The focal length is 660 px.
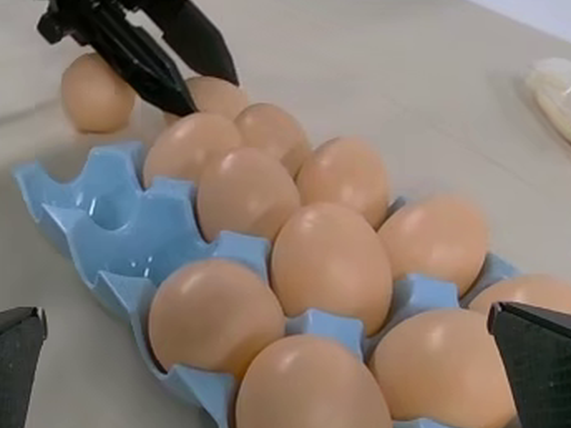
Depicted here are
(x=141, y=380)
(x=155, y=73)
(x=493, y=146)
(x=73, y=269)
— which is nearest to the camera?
(x=141, y=380)

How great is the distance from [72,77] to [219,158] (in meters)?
0.134

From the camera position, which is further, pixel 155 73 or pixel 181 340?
pixel 155 73

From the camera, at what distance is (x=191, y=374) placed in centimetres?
18.5

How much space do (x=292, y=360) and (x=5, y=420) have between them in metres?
0.103

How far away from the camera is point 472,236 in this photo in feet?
0.878

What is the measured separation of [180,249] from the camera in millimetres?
251

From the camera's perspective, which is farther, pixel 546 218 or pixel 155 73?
pixel 546 218

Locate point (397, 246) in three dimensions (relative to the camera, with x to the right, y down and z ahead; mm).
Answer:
(43, 13, 260)

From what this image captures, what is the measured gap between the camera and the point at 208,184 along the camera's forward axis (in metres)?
0.260

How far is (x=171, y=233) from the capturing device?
0.255 m

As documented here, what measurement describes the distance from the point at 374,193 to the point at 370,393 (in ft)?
0.417

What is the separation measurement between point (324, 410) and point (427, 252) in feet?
0.336

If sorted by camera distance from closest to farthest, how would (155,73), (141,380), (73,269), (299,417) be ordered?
(299,417), (141,380), (73,269), (155,73)

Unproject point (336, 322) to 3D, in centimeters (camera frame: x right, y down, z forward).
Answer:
(1.6, 3.5, 21.2)

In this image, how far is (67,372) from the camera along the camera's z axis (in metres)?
0.213

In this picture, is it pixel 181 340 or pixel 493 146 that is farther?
pixel 493 146

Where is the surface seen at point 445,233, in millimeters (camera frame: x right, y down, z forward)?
(63, 8, 264)

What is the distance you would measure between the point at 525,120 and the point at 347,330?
1.301 feet

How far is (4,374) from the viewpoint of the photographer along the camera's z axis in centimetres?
8.1

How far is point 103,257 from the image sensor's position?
24.3cm

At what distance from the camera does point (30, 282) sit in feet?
0.818
